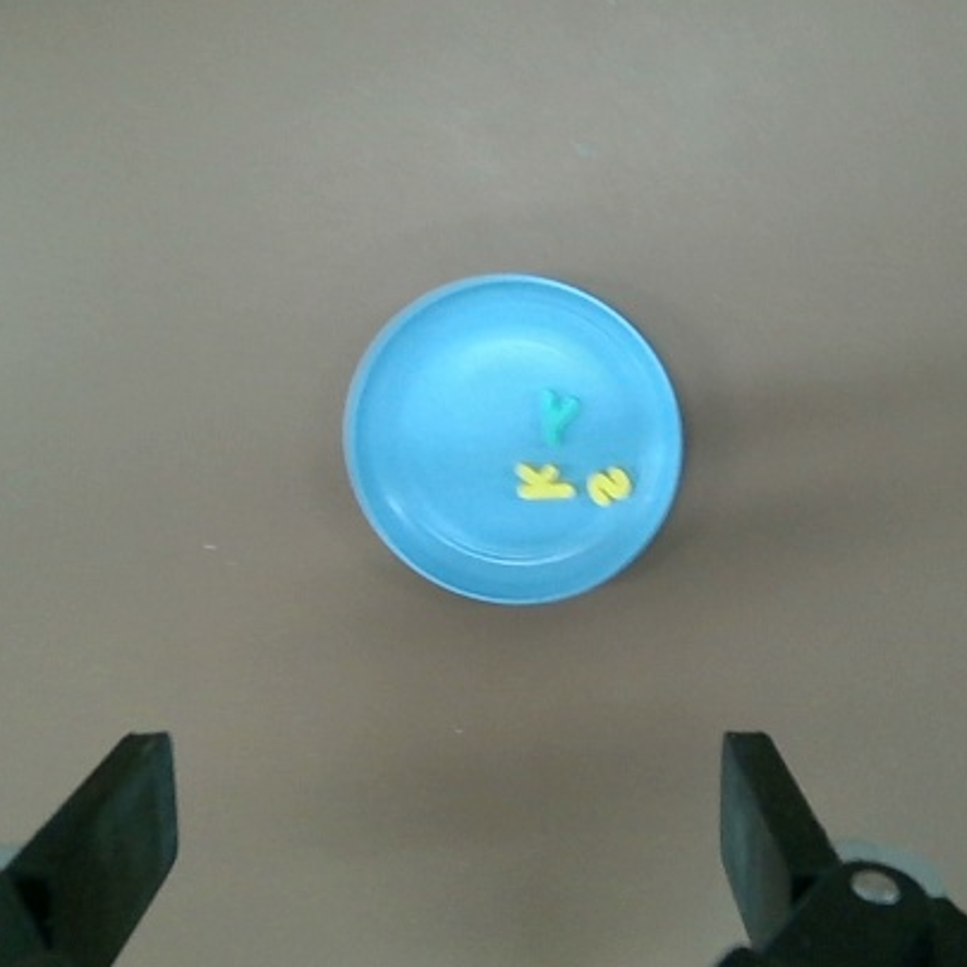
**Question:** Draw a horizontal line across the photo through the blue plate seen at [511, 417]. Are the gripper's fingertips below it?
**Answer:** Yes.

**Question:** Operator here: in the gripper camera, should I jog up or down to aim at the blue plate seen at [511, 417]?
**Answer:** Up, in the camera frame.

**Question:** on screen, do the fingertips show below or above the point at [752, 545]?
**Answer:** The fingertips appear below the point at [752, 545] in the picture.

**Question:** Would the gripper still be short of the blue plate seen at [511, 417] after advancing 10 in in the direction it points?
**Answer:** Yes

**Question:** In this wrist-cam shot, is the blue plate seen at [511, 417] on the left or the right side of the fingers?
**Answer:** It's right for the blue plate seen at [511, 417].

